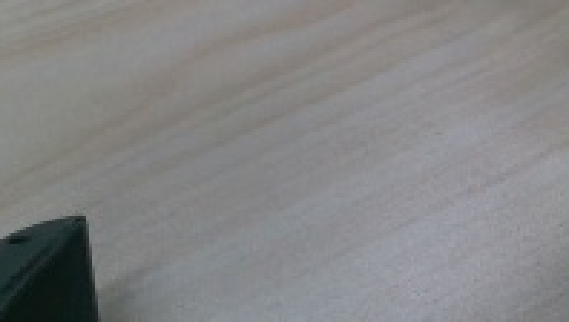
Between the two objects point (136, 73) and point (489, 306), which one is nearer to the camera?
point (489, 306)

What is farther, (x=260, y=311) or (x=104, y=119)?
(x=104, y=119)

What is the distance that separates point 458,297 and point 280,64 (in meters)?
0.059

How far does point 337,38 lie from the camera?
0.441 feet

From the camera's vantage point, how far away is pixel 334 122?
4.83 inches

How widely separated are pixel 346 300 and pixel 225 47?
2.38 inches

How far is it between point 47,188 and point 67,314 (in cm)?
4.3

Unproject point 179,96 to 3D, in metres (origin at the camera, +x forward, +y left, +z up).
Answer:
(0.127, 0.021, 0.013)

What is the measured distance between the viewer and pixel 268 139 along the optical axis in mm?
121

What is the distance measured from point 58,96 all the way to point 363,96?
0.061 meters

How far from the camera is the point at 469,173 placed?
4.57 inches

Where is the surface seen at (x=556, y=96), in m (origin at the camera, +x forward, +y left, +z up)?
(0.126, -0.055, 0.013)

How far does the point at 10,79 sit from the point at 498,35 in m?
0.102

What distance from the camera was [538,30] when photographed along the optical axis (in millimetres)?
135

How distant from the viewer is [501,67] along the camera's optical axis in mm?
130

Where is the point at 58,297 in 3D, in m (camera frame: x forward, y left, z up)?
(0.077, 0.028, -0.017)

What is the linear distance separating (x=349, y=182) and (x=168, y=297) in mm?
38

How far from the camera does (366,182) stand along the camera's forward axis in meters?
0.115

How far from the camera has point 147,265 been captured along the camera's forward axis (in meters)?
0.107

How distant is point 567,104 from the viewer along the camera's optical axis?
124 millimetres

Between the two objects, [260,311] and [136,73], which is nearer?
[260,311]
